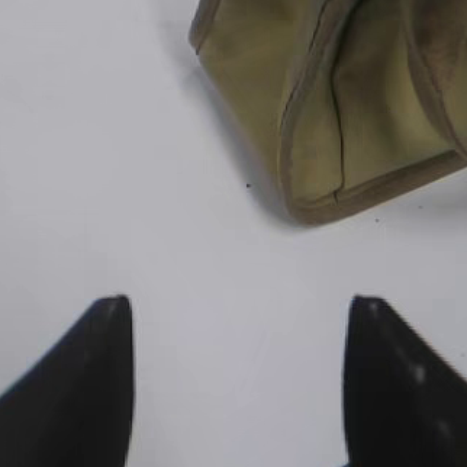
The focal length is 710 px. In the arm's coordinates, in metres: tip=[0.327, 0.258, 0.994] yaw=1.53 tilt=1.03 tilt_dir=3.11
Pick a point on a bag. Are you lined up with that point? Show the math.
Bag: pixel (412, 52)
Where the gripper would land, going straight down: below the image
Error right in the image ≈ 0.076 m
Error up in the image ≈ 0.177 m
Image right, in the arm's axes = (cos(yaw), sin(yaw)) = (cos(1.53), sin(1.53)) = (0.041, 0.999)
Image up, in the arm's axes = (-sin(yaw), cos(yaw)) = (-0.999, 0.041)
Move = error right × image right + error up × image up = 0.076 × (0.041, 0.999) + 0.177 × (-0.999, 0.041) = (-0.174, 0.083) m
Target = tip + move = (0.327, 0.258) + (-0.174, 0.083) = (0.153, 0.341) m
Length of the move = √((-0.174)² + 0.083²) = 0.193 m
Lined up (within 0.02 m)? 0.193 ≥ 0.02, so no
